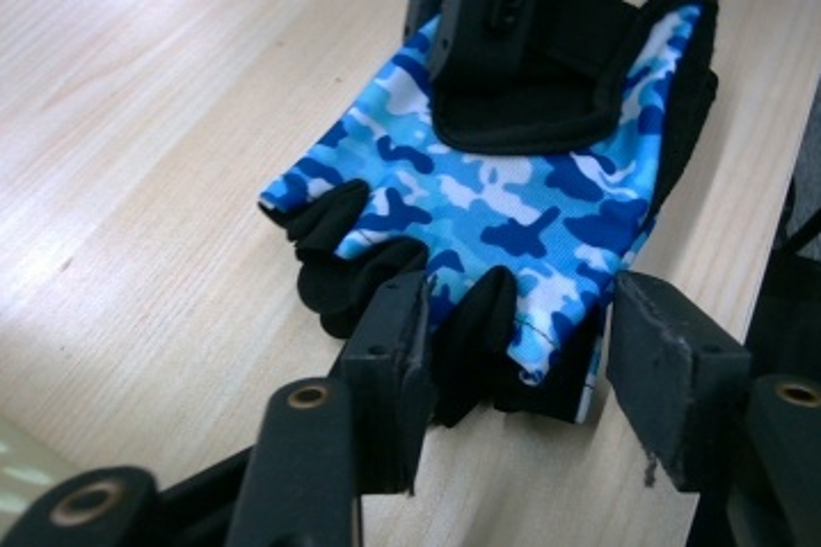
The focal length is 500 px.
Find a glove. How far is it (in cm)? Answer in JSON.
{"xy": [520, 227], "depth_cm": 11.7}
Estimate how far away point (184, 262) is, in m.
0.15
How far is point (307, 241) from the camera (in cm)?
12.1
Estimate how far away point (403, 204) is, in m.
0.12
